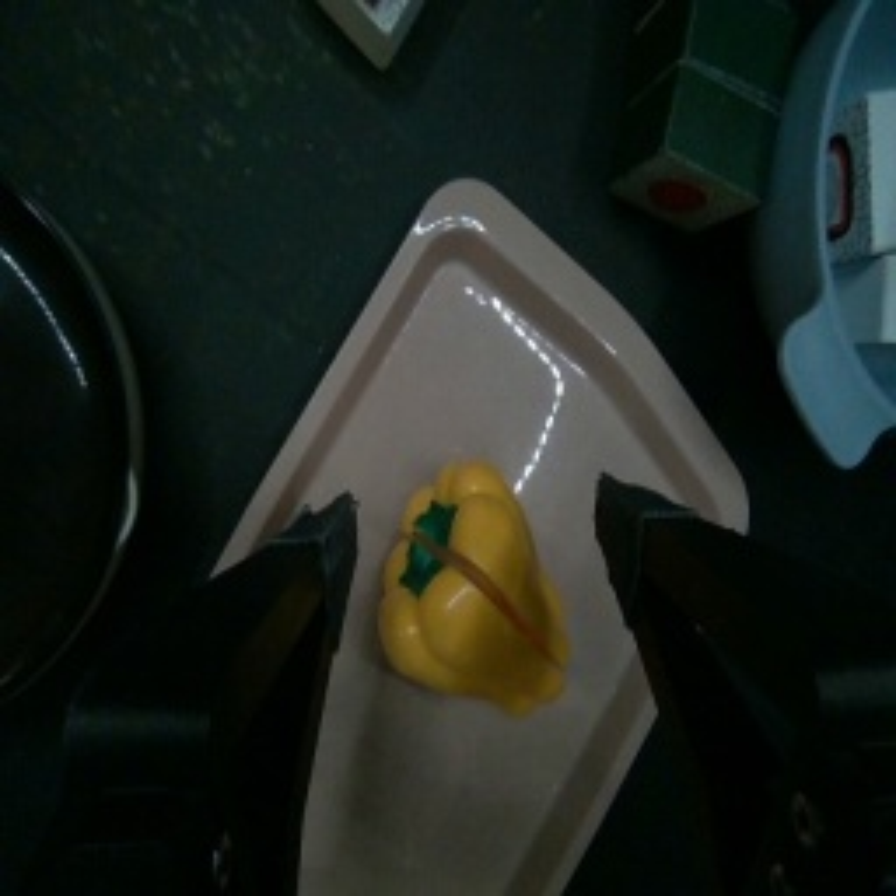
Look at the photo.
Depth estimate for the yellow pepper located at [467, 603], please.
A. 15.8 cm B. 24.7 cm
A. 15.8 cm
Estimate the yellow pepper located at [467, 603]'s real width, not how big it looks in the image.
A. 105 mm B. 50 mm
B. 50 mm
